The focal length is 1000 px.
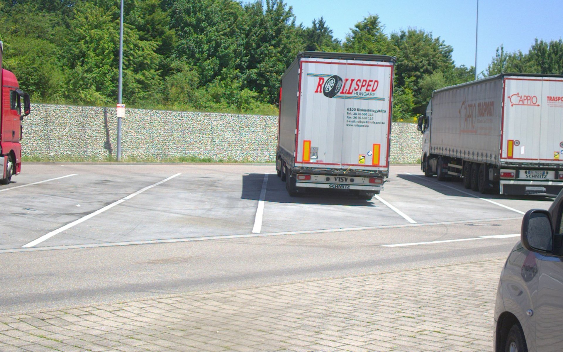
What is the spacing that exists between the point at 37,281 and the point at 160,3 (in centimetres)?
4561

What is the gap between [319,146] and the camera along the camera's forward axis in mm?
26602

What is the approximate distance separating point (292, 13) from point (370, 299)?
53.5 meters

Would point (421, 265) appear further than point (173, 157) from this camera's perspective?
No

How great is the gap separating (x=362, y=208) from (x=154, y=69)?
29265 millimetres

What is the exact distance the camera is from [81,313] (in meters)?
8.33

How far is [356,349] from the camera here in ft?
24.1

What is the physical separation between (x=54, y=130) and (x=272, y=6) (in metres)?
22.0

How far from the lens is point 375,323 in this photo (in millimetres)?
8340

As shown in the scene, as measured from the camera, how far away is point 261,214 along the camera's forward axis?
2284cm

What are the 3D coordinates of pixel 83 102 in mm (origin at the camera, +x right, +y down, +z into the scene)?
(-9575, -3380, 49022)

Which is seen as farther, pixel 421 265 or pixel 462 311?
pixel 421 265

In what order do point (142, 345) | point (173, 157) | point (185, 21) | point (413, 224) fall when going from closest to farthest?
point (142, 345) → point (413, 224) → point (173, 157) → point (185, 21)

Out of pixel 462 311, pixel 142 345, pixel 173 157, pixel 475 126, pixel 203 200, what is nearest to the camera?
pixel 142 345

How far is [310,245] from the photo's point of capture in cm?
1655

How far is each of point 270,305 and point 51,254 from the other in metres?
6.43

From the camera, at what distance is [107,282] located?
37.0 ft

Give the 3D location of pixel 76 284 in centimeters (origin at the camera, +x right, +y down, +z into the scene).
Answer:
(-225, 123, 1114)

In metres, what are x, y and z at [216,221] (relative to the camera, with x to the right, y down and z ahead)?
(-1.32, 1.01, 21.04)

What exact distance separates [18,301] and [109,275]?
2.53 meters

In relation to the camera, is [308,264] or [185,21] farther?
[185,21]

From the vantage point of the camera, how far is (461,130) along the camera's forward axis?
40.3 meters

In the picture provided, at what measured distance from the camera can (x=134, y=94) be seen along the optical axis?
52177 mm
